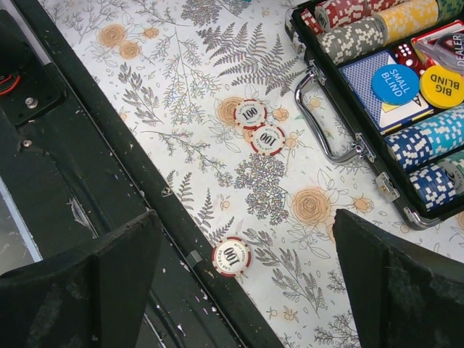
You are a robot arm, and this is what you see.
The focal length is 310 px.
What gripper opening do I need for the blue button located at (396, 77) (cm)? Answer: 4.9 cm
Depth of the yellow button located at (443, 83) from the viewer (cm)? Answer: 33.2 cm
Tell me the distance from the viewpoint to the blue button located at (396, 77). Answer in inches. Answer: 13.5 in
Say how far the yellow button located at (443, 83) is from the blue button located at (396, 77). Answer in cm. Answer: 4.8 cm
